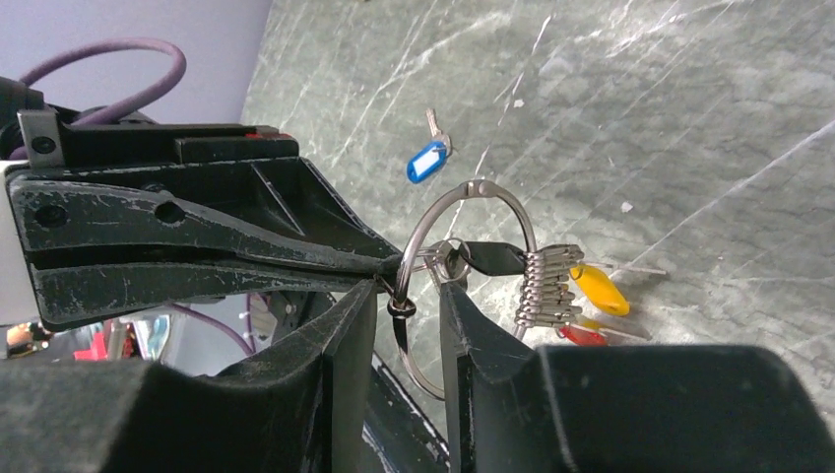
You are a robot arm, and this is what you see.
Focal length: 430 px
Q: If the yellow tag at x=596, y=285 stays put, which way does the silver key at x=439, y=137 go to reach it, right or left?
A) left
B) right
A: B) right
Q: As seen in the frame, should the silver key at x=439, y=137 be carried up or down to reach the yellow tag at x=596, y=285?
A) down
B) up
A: A) down
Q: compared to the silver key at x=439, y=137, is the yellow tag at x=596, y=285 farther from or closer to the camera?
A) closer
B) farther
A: A) closer
